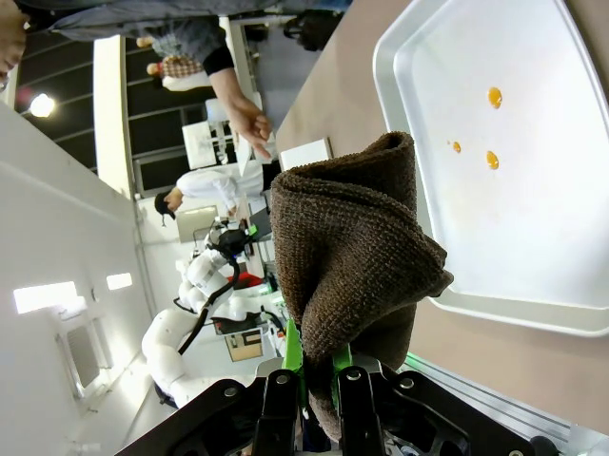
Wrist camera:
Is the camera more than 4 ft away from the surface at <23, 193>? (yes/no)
yes
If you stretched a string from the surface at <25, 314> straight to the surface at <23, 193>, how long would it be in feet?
3.2 ft
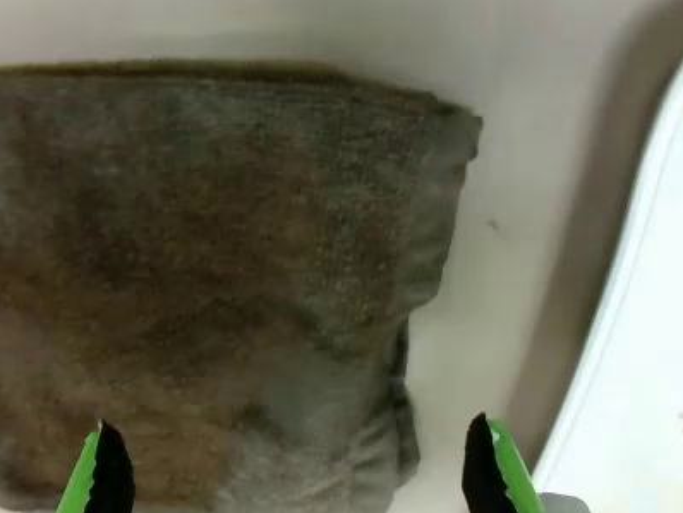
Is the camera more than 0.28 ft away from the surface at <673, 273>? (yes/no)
yes
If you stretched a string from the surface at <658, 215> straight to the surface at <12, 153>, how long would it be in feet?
0.6 ft
